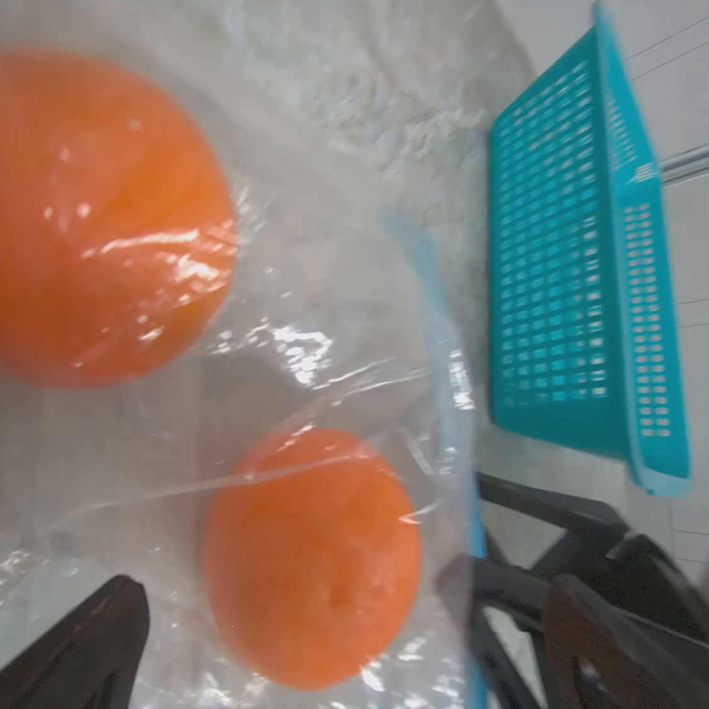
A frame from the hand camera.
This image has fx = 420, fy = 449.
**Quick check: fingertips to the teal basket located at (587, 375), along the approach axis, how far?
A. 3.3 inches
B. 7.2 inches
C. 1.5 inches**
B

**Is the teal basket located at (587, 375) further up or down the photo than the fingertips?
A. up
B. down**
A

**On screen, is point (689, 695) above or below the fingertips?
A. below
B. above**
A

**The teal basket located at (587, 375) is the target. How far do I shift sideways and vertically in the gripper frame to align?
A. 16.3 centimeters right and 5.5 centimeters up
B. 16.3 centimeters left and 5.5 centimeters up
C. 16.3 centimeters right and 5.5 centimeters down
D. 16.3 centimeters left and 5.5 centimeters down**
C

